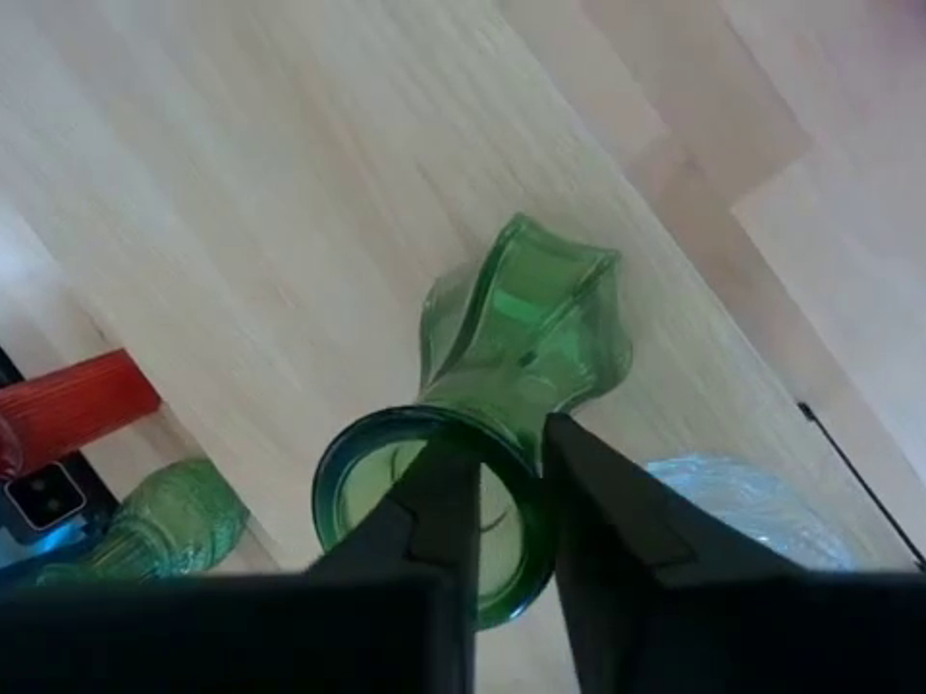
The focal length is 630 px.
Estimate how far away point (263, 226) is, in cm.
22.8
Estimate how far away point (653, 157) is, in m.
0.32
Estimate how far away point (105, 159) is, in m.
0.24
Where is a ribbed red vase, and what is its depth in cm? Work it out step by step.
Location: (29, 423)
Opposite edges: (26, 382), (56, 459)
Apparent size = √((56 − 26)² + (459 − 382)²) = 83 px
Real size ≈ 4.9 cm
Depth = focal length × real size ÷ apparent size = 630 × 4.9 ÷ 83 = 37.2 cm
